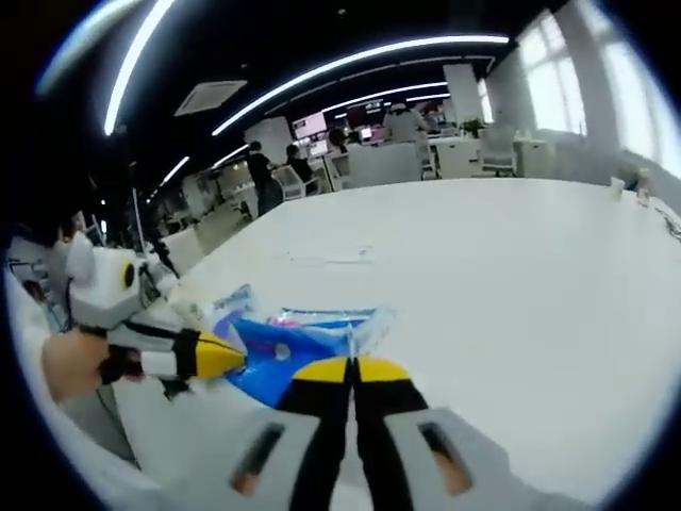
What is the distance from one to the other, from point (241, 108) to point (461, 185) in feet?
16.080

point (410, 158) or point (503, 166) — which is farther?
point (503, 166)

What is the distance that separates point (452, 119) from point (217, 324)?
18.603ft

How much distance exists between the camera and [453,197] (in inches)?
24.82

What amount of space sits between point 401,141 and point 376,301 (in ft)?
8.088

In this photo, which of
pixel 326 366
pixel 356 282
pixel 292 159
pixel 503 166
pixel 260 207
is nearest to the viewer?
pixel 326 366

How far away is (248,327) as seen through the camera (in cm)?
16.8

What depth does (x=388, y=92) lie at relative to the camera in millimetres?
4256

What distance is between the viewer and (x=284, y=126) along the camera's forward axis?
5027 millimetres

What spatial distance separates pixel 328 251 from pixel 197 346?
40.2 centimetres

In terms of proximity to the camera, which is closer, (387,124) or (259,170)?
(387,124)

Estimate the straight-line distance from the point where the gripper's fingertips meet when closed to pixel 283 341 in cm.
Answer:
7.1

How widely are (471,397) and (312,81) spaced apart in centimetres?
552.4

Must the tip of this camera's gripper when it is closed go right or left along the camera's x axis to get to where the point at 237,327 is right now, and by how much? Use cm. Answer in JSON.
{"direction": "left", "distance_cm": 11.0}

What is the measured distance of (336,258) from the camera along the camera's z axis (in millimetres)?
488

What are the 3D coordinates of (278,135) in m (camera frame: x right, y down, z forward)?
(-1.922, -3.270, 5.053)

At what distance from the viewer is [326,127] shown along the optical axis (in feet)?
10.161

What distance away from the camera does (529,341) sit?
0.189 metres

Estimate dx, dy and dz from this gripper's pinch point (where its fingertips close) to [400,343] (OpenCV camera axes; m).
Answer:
(0.051, 0.050, 0.130)

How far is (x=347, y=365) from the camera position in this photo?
0.096 meters

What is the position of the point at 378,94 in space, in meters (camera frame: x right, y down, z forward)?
(0.680, -4.045, 4.358)

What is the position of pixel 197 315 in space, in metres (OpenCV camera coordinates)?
(-0.324, 0.120, 0.379)

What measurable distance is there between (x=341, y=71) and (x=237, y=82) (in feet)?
8.175

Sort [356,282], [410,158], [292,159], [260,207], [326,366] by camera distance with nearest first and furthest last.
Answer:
[326,366] → [356,282] → [410,158] → [292,159] → [260,207]

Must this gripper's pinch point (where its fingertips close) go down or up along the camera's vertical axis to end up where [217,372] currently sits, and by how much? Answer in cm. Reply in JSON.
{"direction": "down", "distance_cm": 4.1}

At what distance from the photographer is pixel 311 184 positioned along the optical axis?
3124 mm

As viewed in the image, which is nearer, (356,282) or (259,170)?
(356,282)
